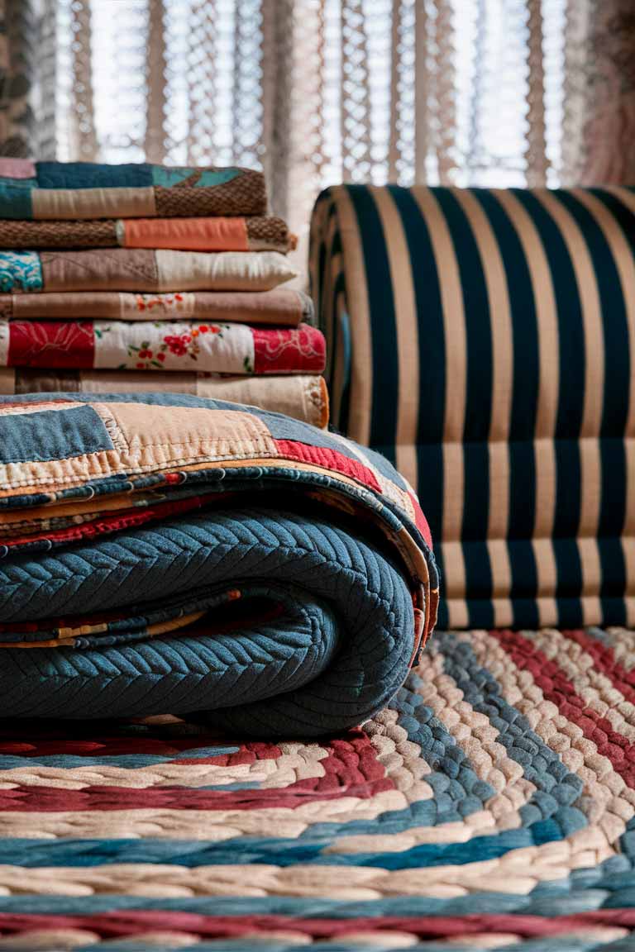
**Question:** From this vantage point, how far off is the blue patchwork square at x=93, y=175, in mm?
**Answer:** Approx. 1464 mm.

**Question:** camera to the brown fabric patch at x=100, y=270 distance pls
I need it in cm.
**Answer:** Approx. 140.4 cm.

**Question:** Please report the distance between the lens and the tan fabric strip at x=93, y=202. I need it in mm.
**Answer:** Approx. 1433 mm.

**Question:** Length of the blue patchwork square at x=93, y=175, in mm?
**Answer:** Approx. 112 mm.

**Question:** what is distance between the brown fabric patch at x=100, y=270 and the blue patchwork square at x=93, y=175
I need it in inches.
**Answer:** Approx. 4.7 in.

